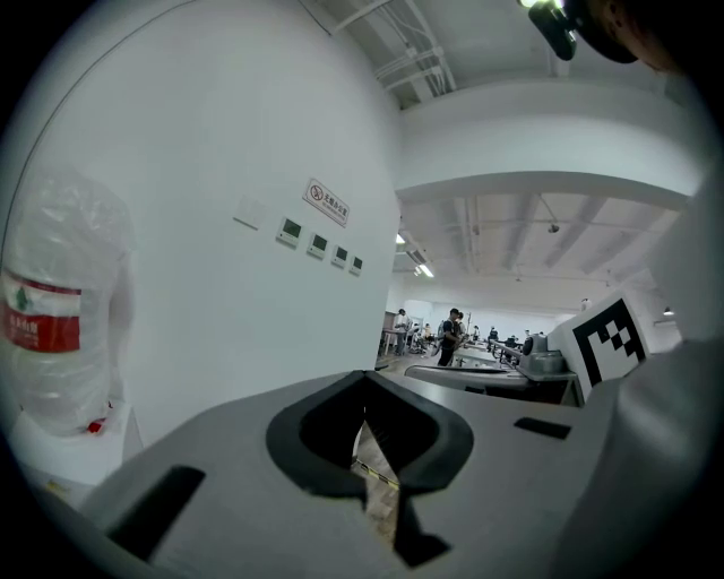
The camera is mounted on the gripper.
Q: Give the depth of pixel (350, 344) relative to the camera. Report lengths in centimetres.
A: 86.2cm
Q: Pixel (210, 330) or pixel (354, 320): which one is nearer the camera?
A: Pixel (210, 330)
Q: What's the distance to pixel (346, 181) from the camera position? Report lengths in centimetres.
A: 78.8cm
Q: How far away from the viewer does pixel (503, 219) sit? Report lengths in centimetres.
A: 257.6cm
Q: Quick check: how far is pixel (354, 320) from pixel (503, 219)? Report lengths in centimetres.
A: 357.1cm
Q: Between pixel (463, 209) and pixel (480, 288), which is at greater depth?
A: Pixel (480, 288)
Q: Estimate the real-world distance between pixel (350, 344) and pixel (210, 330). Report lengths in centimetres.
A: 62.6cm
